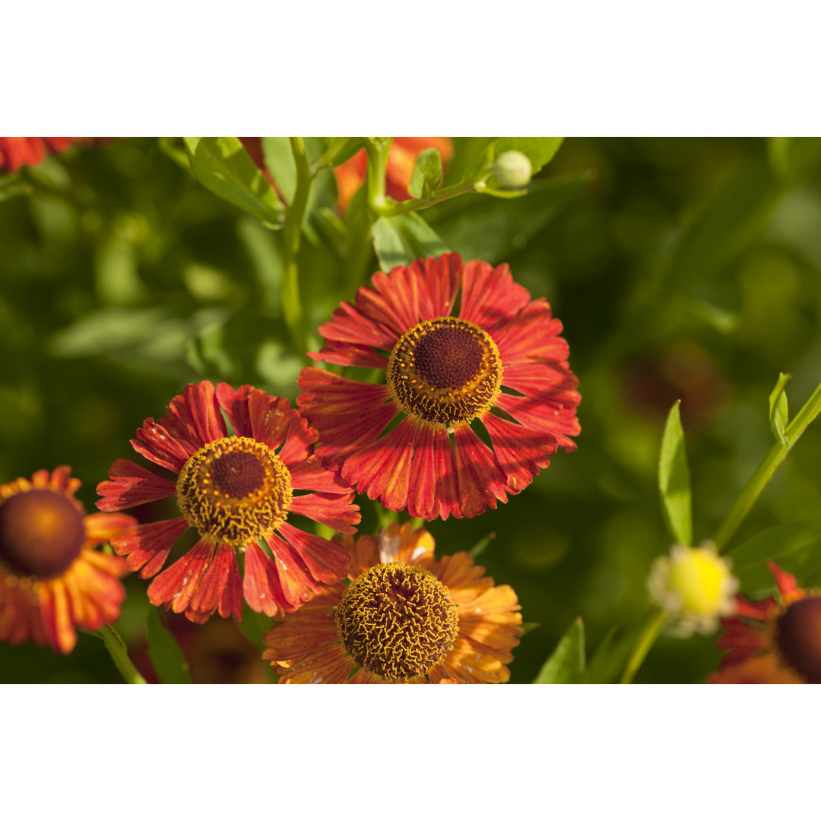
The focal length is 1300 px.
Query: depth of the orange flower located at (400, 619)
[centimeters] Digits only.
Result: 23.0
Query: What's the depth of the sneezeweed flower located at (442, 389) in this frame? [centimeters] Digits only.
Result: 23.5
Query: Is the gap between the camera and the flower stem located at (295, 248) smaller than 54 cm?
Result: Yes.
Query: What is the distance between the camera and the narrow green leaf located at (675, 480)? [centimeters] Digits only.
Result: 23.2
Query: Is it the case that the yellow pollen disc located at (397, 621) is closer to the camera than the surface at (813, 195)?
Result: Yes.
